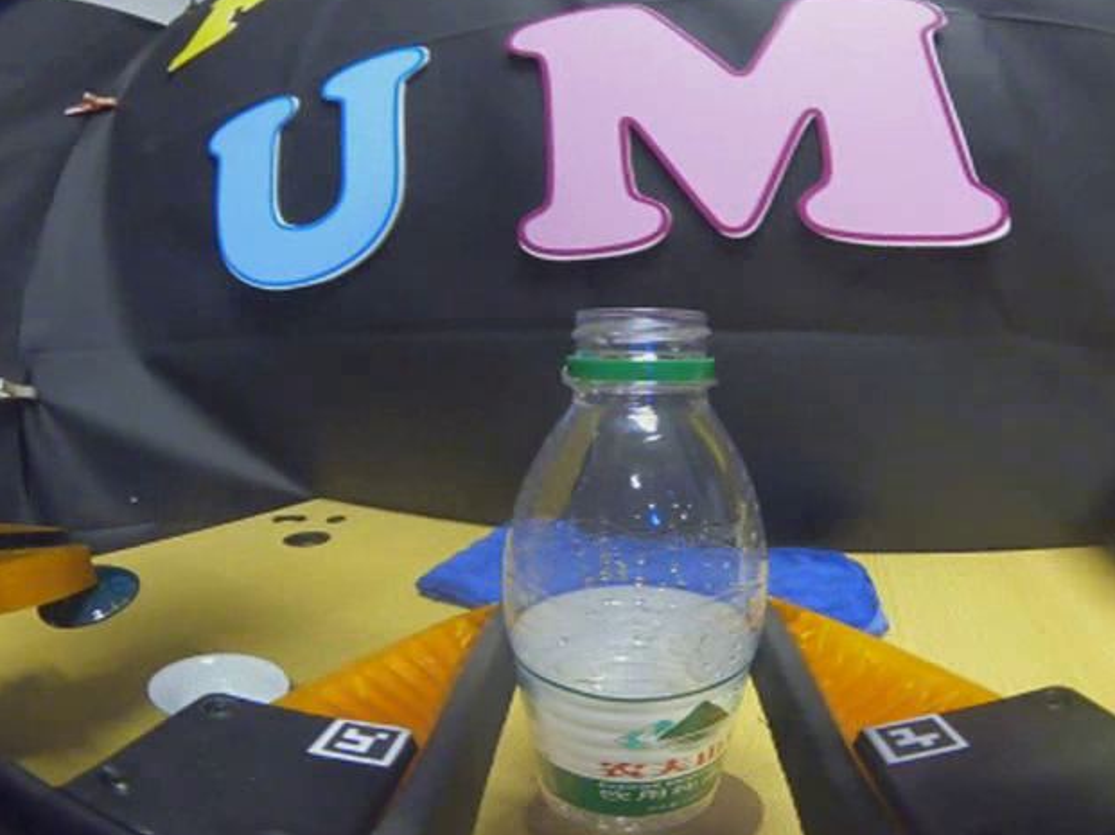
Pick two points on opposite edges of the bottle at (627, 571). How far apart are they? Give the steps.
True span ≈ 5.8 cm
Edges: (503, 571), (767, 571)
Span in pixels = 767 − 503 = 264 px
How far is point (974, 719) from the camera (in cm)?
7.4
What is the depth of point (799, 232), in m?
0.48
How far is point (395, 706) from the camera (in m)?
0.10
